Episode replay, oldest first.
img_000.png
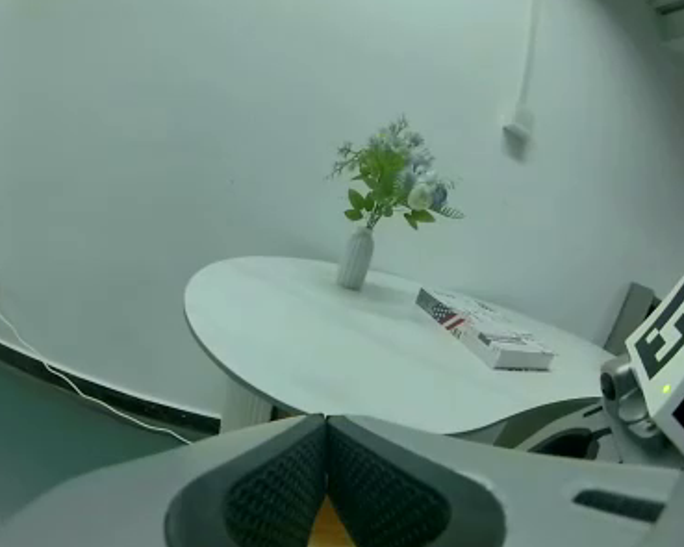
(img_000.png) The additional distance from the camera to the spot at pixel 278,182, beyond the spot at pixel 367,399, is 47cm.
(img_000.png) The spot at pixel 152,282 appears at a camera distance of 72cm.
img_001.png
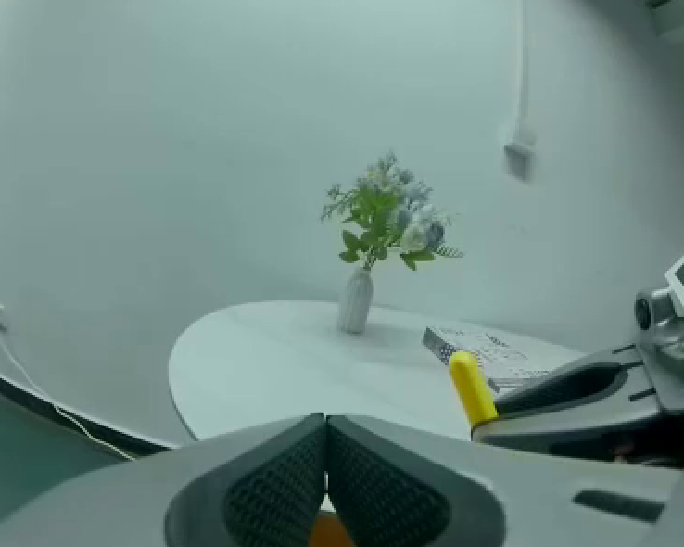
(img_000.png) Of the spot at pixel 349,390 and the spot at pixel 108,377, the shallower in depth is the spot at pixel 349,390.
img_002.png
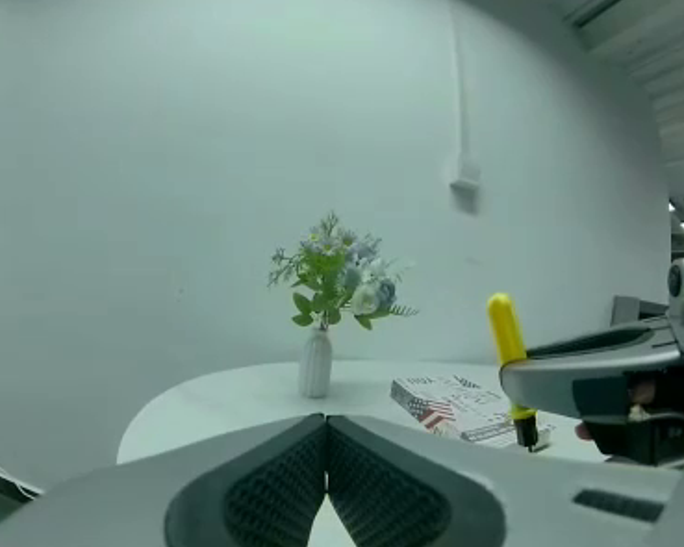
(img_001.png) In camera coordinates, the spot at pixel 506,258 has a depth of 81cm.
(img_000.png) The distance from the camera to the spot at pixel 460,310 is 51cm.
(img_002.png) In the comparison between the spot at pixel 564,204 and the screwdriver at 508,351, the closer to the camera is the screwdriver at 508,351.
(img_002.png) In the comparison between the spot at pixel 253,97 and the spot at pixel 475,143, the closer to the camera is the spot at pixel 253,97.
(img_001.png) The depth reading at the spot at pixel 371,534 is 7cm.
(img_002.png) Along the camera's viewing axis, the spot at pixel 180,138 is 64cm out.
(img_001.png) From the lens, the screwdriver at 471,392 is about 15cm away.
